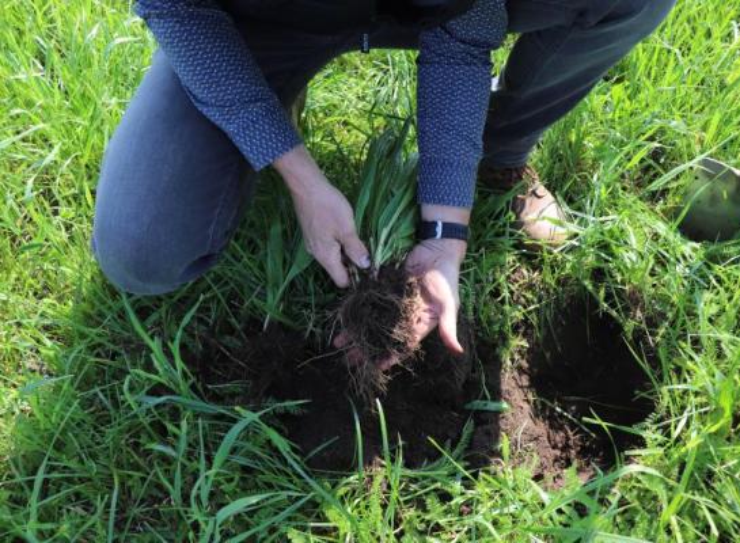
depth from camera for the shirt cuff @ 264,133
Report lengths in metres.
1.20
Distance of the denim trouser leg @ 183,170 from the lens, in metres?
1.27
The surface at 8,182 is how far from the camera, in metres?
1.50
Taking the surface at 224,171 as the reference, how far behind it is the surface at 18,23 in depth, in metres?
0.37
